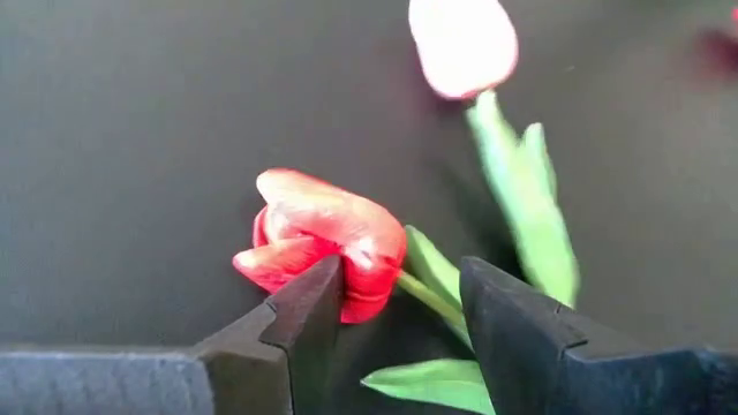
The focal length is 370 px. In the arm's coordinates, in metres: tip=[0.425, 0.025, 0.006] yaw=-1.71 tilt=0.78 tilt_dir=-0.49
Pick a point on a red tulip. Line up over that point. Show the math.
Red tulip: pixel (324, 243)
Going straight down, the gripper lands at: (399, 279)
Error right in the picture ≈ -0.025 m
Error up in the picture ≈ 0.007 m
Picture right, in the arm's axes = (cos(yaw), sin(yaw)) = (cos(-1.71), sin(-1.71)) = (-0.139, -0.990)
Picture up, in the arm's axes = (-sin(yaw), cos(yaw)) = (0.990, -0.139)
Move = error right × picture right + error up × picture up = -0.025 × (-0.139, -0.990) + 0.007 × (0.990, -0.139) = (0.010, 0.024) m
New position = tip + move = (0.425, 0.025) + (0.010, 0.024) = (0.435, 0.049) m
Distance to move = √(0.010² + 0.024²) = 0.026 m
Already lined up (within 0.02 m)? 0.026 ≥ 0.02, so no
